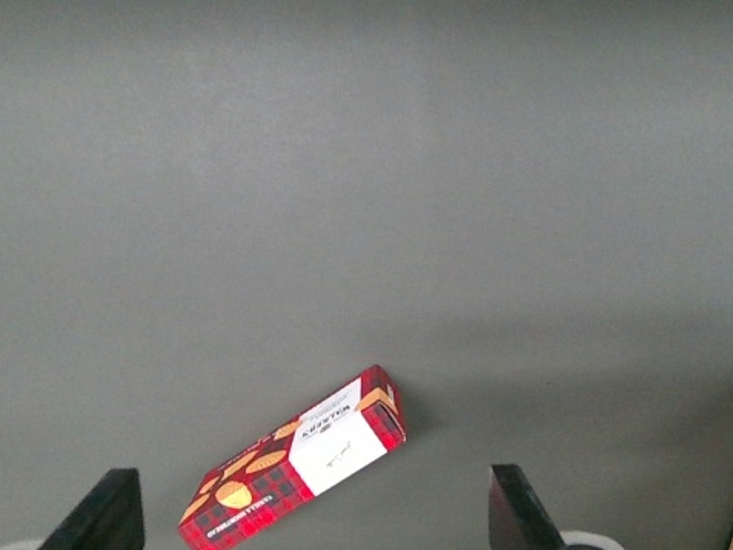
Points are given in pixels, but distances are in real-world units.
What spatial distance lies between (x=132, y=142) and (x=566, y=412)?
0.48m

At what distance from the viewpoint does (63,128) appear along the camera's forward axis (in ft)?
1.77

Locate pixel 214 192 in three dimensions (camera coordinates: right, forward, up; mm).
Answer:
(-140, 547, 76)

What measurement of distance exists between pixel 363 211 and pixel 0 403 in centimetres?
40.4

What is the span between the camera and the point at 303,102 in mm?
535

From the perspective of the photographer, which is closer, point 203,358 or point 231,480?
point 231,480

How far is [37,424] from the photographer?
1.905 ft

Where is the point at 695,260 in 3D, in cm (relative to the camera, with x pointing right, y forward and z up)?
(30.4, 55.4, 1.3)

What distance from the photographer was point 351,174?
0.54m

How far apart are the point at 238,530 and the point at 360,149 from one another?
344mm

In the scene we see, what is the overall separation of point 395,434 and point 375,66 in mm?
318

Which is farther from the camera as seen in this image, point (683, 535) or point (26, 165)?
point (683, 535)

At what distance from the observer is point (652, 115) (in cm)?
53.6

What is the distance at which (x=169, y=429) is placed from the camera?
58.0cm

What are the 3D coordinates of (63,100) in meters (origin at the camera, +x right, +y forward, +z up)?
(-0.277, 0.537, 0.159)

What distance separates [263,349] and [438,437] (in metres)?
0.19

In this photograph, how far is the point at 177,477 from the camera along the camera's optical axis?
23.15 inches

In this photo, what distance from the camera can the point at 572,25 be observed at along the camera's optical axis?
524mm

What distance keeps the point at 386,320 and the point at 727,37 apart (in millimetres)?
392

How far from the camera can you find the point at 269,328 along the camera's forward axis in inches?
22.23
